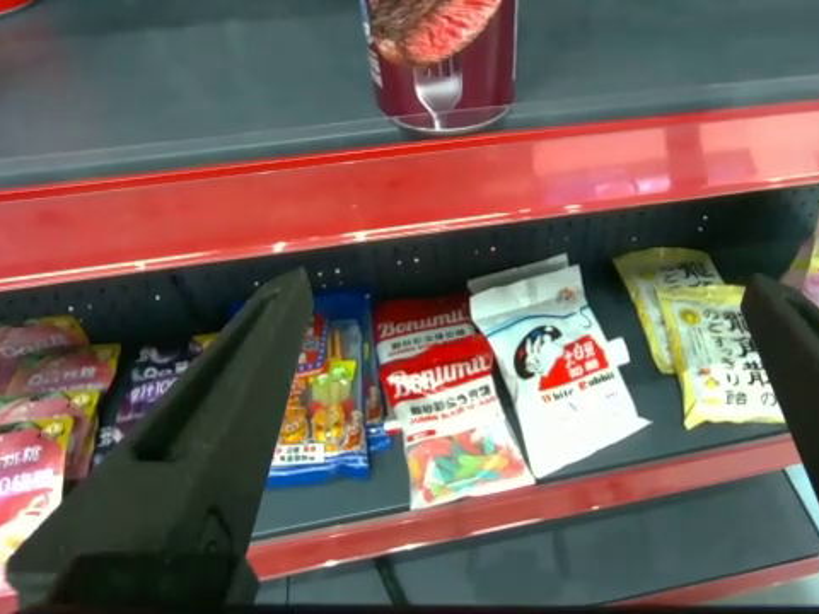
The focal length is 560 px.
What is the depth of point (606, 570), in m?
0.899
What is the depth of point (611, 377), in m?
0.618
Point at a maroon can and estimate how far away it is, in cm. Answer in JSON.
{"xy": [442, 41], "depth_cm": 20.7}
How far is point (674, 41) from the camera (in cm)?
29.6
